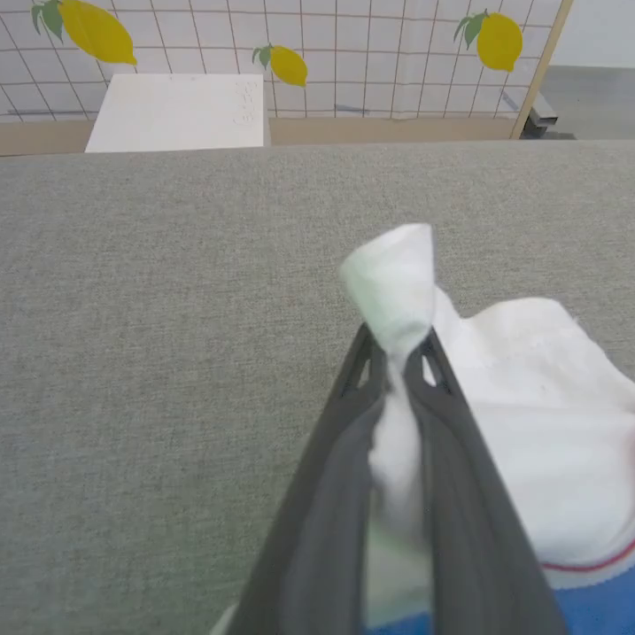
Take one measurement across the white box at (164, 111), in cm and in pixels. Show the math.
True span ≈ 23.1 cm
Edges: (98, 113), (268, 110)
Span in the image = sqrt((268 - 98)^2 + (113 - 110)^2) = 170 px
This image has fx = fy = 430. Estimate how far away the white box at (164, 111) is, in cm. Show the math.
Depth = focal length * true span / span in the image = 430 * 23.1 / 170 = 58.4 cm
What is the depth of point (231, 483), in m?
0.13
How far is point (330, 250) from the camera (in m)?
0.19
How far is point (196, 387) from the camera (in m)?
0.15
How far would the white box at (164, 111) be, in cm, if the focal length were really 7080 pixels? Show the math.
Depth = focal length * true span / span in the image = 7080 * 23.1 / 170 = 962.0 cm
